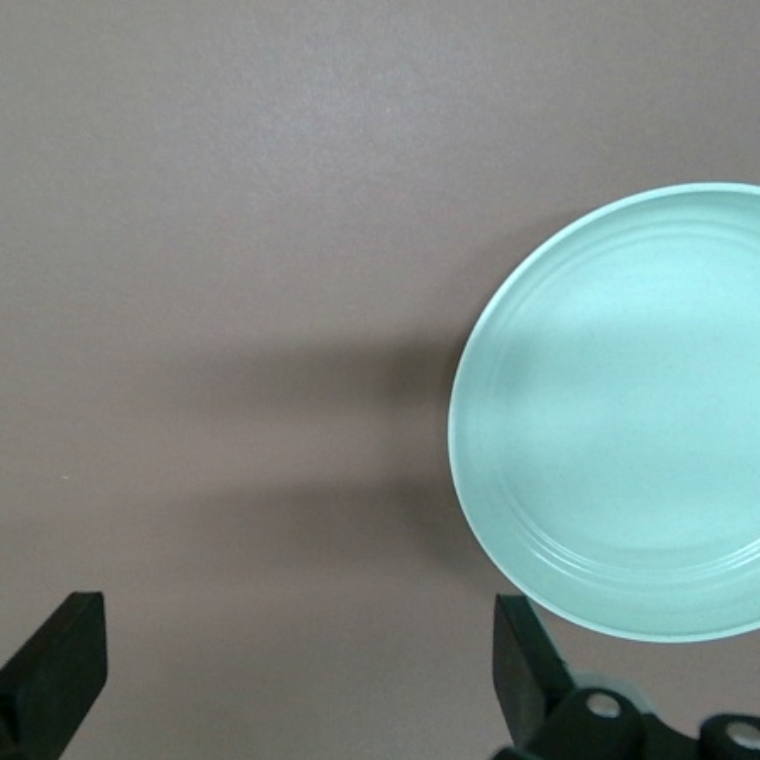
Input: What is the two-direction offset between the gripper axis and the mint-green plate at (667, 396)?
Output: 15.4 cm right, 3.5 cm up.
